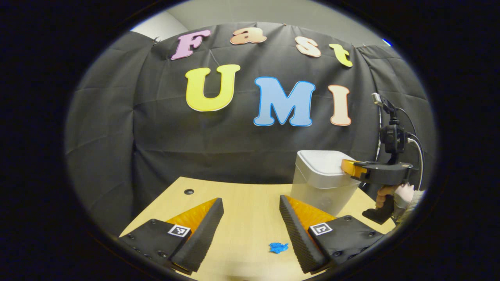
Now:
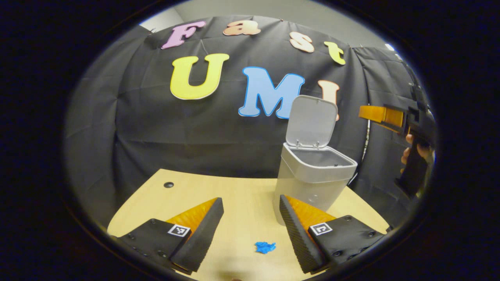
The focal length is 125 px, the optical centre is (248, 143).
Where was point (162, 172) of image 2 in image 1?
[182, 180]
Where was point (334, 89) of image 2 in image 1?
[344, 93]
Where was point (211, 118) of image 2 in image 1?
[228, 128]
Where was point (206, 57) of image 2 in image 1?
[218, 69]
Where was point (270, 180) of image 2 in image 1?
[285, 186]
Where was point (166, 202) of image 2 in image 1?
[186, 207]
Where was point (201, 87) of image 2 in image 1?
[217, 99]
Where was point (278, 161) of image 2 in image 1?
[293, 167]
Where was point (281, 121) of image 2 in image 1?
[295, 128]
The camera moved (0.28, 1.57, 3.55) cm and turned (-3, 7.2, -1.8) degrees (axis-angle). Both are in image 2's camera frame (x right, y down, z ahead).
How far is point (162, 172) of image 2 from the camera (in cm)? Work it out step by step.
In image 1: (182, 180)
Lens distortion: too large to triangulate
Depth by eye: about 62.7 cm
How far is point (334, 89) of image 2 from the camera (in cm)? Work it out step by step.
In image 1: (344, 93)
Lens distortion: too large to triangulate
Depth by eye: about 67.3 cm
